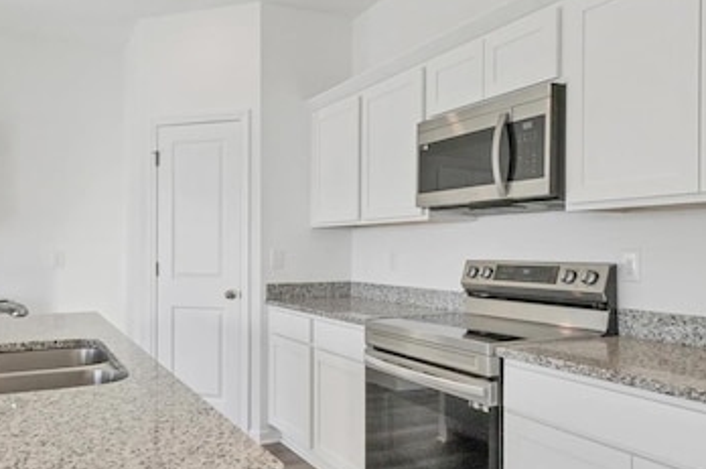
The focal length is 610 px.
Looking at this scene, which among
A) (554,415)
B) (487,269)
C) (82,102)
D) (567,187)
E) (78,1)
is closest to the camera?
(554,415)

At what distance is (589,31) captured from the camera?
209 cm

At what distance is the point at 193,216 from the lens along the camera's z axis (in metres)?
3.82

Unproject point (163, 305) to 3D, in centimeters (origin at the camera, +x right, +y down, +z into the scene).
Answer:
(-123, 46, 382)

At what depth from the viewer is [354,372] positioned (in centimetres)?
279

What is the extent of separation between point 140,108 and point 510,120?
2.61m

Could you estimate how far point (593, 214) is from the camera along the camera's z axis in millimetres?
2415

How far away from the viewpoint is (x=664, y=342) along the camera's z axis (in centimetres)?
212

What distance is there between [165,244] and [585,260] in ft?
8.28

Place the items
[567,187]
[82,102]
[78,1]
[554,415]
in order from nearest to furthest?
[554,415], [567,187], [78,1], [82,102]

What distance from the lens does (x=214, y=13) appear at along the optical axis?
151 inches

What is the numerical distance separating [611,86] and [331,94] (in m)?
1.83

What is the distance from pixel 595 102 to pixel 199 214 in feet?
8.17

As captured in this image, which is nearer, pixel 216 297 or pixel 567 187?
pixel 567 187

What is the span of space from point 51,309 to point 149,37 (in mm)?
2009

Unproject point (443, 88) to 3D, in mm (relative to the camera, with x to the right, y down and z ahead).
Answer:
(380, -632, 2742)

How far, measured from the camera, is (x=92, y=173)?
4.33 m

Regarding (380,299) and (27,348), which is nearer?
(27,348)

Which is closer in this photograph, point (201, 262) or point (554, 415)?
point (554, 415)

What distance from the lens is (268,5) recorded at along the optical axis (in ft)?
12.4

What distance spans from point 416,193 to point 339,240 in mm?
1196

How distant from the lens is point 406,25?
3626mm

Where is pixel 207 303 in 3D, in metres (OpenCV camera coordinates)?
(-0.93, 0.44, 3.78)
